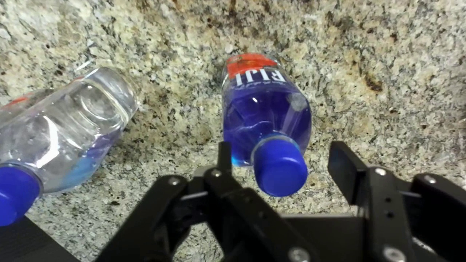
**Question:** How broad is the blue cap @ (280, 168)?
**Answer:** ~2.9 centimeters.

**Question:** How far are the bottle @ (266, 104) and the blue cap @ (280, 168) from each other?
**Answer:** ~5.0 centimeters.

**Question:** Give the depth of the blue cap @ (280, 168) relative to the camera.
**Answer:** ~14.7 centimeters.

